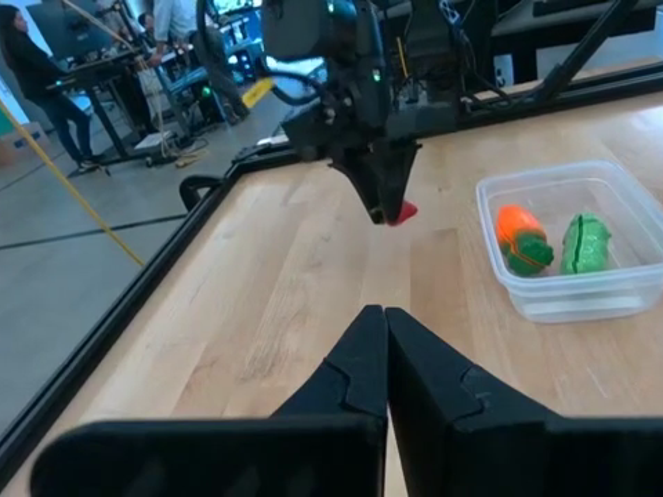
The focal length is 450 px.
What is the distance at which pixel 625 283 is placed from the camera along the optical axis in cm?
27.4

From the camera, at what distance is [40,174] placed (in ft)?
16.82

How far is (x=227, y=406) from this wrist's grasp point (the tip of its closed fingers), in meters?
0.27

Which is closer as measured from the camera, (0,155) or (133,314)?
(133,314)

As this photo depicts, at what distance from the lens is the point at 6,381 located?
196.4 centimetres

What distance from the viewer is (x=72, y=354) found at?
43.6cm

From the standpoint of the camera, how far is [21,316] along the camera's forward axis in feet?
7.99

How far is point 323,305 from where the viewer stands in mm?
416

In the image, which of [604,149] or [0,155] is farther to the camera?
[0,155]

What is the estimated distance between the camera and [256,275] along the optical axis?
49.4 centimetres

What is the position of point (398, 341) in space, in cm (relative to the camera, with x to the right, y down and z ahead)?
(1.3, 1.8, 8.6)

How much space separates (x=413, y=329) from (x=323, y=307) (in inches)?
12.79

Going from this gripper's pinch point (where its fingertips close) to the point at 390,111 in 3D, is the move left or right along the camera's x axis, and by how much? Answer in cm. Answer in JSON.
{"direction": "right", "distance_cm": 3.5}

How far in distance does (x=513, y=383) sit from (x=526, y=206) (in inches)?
7.82

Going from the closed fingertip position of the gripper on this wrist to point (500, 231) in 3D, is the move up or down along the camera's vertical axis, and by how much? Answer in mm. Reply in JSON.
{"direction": "up", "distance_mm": 35}

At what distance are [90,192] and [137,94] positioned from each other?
1114 mm

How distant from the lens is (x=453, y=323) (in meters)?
0.35

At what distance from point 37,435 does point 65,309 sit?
2299mm

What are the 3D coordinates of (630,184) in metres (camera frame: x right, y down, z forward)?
(0.244, -0.052, 0.353)

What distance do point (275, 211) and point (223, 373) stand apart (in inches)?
11.35

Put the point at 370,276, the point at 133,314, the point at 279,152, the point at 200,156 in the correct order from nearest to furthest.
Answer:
1. the point at 370,276
2. the point at 133,314
3. the point at 279,152
4. the point at 200,156

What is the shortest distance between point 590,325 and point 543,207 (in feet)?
0.48

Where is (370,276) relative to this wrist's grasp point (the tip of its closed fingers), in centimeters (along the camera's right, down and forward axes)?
(2.4, 0.8, 32.4)

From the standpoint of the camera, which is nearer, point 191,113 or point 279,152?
point 279,152

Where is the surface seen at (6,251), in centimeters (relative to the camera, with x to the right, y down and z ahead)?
(-240.9, 2.6, 336.9)

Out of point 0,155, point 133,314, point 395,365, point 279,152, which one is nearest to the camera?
point 395,365

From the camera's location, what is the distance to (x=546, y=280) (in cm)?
28.9
